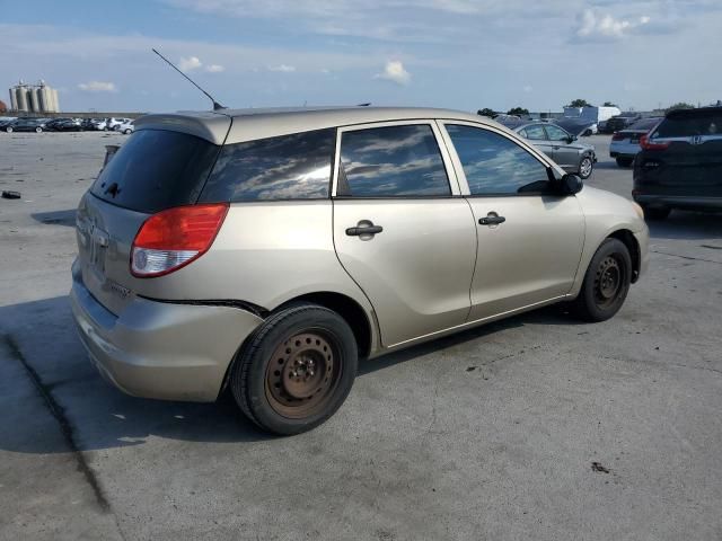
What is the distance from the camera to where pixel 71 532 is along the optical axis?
2637mm

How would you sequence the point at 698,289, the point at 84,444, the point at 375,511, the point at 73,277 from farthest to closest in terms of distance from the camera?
the point at 698,289 > the point at 73,277 > the point at 84,444 > the point at 375,511

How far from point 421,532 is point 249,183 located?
185cm

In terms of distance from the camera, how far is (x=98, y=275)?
3396mm

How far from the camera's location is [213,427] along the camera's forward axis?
353 cm

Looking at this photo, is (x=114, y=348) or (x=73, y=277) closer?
(x=114, y=348)

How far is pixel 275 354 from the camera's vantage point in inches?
128

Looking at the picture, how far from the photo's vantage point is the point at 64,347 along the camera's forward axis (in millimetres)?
4602

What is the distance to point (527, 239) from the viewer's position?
4.36 metres

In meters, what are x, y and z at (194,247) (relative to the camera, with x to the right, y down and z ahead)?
(-0.80, -0.11, 2.97)

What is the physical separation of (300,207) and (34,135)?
2243 inches

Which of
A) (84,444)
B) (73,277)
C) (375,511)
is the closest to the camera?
(375,511)

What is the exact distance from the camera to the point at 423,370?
4277 mm

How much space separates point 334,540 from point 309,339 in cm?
110

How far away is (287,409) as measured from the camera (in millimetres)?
3398

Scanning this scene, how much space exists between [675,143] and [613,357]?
5.85 m

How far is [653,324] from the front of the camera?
5.20 meters

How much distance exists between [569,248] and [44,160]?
23508 millimetres

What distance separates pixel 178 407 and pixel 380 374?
133 centimetres

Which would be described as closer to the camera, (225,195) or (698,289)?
(225,195)

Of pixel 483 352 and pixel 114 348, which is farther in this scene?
pixel 483 352

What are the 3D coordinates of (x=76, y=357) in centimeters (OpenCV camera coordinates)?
(-203, 62, 443)

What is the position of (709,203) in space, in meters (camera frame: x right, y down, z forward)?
(4.92, -0.95, 8.78)
